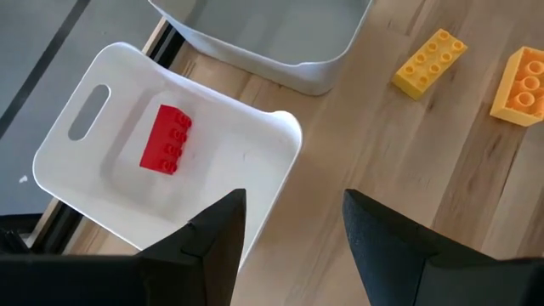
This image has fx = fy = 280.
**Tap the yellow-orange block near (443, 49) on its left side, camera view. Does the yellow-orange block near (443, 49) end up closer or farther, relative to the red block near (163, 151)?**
farther

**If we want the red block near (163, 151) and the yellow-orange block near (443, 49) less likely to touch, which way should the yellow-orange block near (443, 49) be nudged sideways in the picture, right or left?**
right

